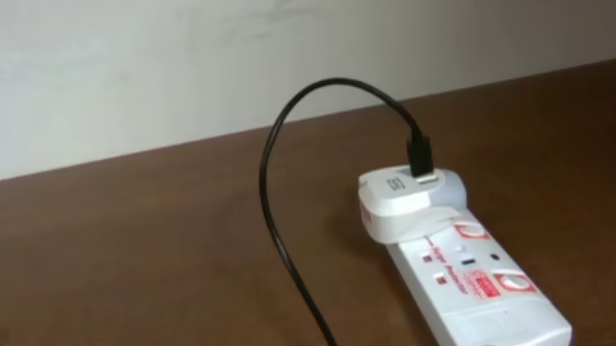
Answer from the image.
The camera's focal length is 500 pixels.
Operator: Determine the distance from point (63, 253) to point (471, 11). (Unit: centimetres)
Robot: About 53.0 centimetres, straight-line.
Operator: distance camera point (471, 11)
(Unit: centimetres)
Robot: It's 62.2 centimetres away.
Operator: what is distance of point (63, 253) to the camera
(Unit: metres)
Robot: About 0.430 metres from the camera.
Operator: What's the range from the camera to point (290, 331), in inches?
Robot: Approximately 12.9 inches.
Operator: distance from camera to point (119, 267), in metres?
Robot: 0.406 metres, roughly.
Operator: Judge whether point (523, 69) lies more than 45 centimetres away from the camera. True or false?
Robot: True.
